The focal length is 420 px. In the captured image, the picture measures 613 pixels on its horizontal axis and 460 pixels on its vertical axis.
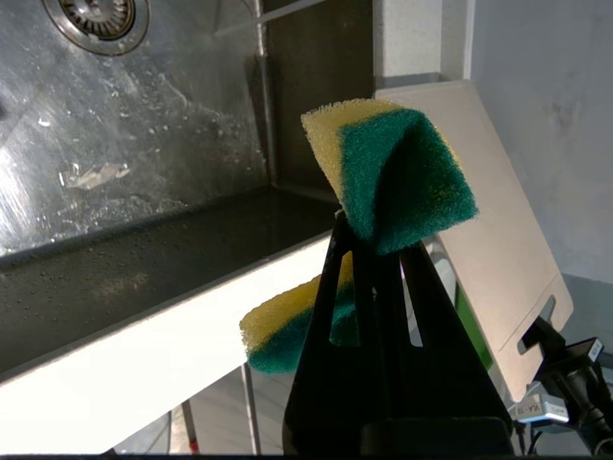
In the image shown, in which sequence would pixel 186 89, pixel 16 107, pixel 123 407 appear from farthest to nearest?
pixel 186 89 → pixel 16 107 → pixel 123 407

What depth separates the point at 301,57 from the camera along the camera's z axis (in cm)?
62.1

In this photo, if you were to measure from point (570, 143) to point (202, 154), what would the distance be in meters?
0.53

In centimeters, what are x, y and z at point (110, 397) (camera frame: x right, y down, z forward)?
(-16.1, 13.8, 35.3)

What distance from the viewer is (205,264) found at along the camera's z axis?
450 millimetres

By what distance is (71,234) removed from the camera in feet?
1.65

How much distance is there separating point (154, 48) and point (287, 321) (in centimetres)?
52.7

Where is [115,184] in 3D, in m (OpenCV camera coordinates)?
(-0.235, -0.056, 0.534)

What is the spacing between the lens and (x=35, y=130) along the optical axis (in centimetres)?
47.3

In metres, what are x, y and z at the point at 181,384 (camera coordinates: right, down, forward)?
(-0.117, 0.145, 0.397)

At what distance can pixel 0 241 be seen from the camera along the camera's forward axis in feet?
1.51

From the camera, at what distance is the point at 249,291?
43.6 centimetres

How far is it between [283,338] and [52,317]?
1.046 ft

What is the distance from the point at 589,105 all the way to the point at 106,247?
2.115 ft

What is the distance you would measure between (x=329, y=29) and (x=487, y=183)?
0.987 feet

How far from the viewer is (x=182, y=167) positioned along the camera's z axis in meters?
0.59

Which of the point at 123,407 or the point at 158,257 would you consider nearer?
the point at 123,407

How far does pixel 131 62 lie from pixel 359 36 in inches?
11.38

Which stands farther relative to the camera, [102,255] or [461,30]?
[461,30]

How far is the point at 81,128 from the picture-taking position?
503mm

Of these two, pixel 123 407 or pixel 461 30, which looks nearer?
pixel 123 407

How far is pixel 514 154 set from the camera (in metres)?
0.63

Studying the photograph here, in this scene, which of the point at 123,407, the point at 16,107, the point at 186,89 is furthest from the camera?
the point at 186,89
